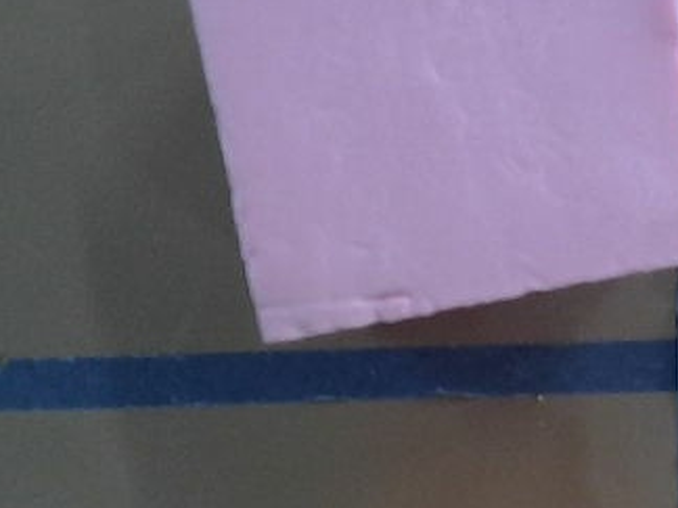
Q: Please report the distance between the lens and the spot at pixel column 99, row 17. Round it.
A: The range from the camera to the spot at pixel column 99, row 17 is 0.19 m.
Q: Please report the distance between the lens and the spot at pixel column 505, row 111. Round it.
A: The range from the camera to the spot at pixel column 505, row 111 is 0.13 m.
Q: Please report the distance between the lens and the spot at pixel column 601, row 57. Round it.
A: The range from the camera to the spot at pixel column 601, row 57 is 0.12 m.
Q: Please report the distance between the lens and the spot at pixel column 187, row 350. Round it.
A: The range from the camera to the spot at pixel column 187, row 350 is 0.19 m.
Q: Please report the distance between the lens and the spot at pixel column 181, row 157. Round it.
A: The range from the camera to the spot at pixel column 181, row 157 is 0.19 m.
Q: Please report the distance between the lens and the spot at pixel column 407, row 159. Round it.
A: The range from the camera to the spot at pixel column 407, row 159 is 0.13 m.
